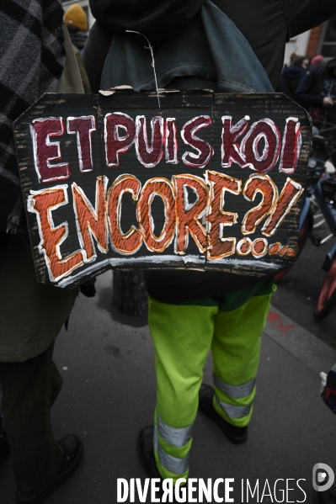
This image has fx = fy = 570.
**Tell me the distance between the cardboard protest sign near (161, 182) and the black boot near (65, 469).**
It's about 1.09 meters.

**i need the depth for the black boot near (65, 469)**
Somewhere near 1.86 meters.

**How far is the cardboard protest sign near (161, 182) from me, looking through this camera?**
I'd estimate 1.30 meters.

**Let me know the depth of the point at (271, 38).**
1.35 meters from the camera.

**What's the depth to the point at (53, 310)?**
Somewhere near 1.53 meters.

